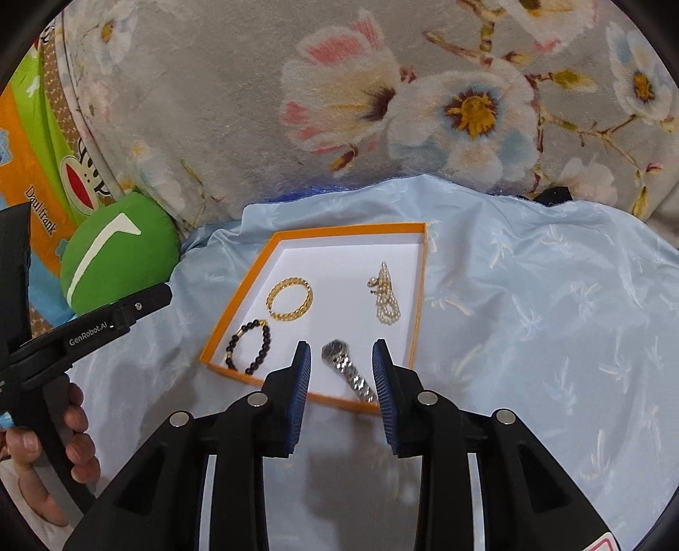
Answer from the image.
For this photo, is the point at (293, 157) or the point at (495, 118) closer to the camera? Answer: point at (495, 118)
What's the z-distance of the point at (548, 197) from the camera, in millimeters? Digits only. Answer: 300
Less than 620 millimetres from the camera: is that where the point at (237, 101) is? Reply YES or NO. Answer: YES
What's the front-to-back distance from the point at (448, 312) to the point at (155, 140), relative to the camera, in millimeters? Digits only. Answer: 104
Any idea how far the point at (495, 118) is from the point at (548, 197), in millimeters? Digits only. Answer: 161
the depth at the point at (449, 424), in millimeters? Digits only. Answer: 63
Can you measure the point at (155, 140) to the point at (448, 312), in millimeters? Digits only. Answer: 556
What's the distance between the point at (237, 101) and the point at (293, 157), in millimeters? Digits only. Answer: 128
